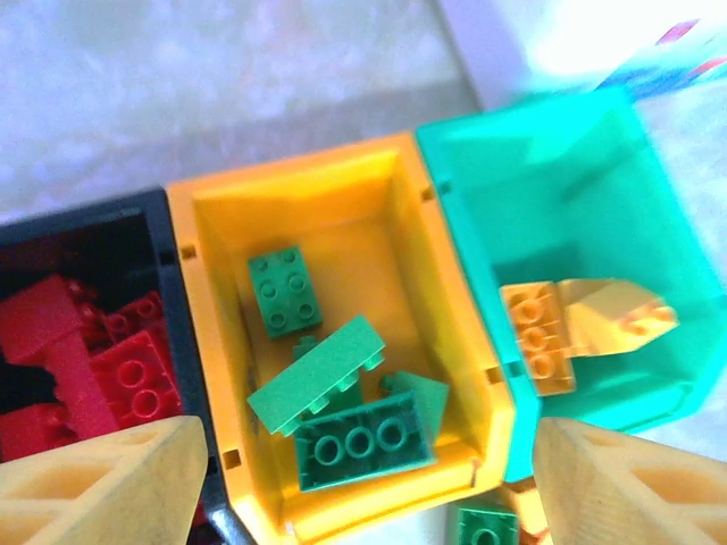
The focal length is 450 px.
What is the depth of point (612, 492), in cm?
6.5
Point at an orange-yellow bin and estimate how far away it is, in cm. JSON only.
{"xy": [357, 204], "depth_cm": 26.4}
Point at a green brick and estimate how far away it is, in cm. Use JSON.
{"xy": [372, 439], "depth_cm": 20.9}
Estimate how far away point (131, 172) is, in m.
0.28
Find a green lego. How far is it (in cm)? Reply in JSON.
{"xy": [278, 273], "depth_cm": 25.5}
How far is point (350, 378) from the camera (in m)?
0.20
